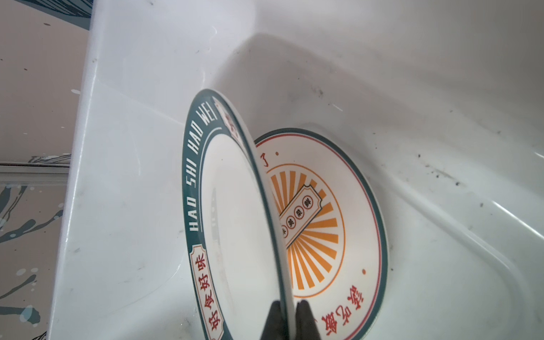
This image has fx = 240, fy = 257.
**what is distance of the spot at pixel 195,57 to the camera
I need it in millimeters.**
182

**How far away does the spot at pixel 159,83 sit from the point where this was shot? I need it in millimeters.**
182

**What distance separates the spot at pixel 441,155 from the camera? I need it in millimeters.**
140

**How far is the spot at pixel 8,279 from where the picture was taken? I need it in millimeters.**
568

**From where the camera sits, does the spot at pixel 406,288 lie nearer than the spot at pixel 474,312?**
No.

